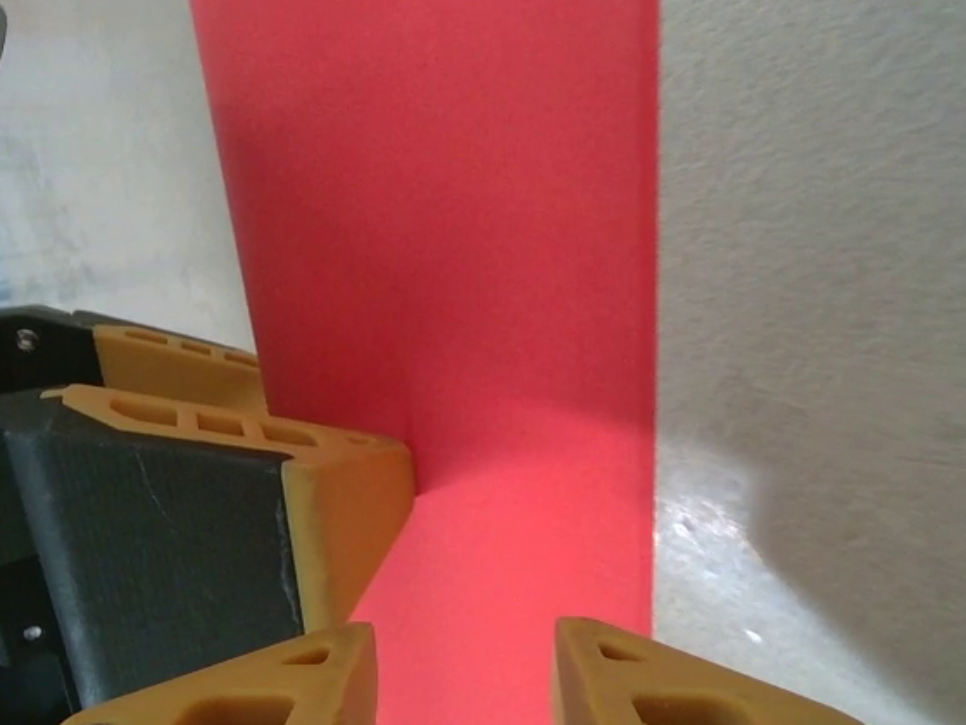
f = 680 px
In the gripper frame, the vertical correction needed to align with the flat paper near (483, 254) is 4.3 centimetres up.
Judging by eye, the flat paper near (483, 254) is 11.6 centimetres from the camera.
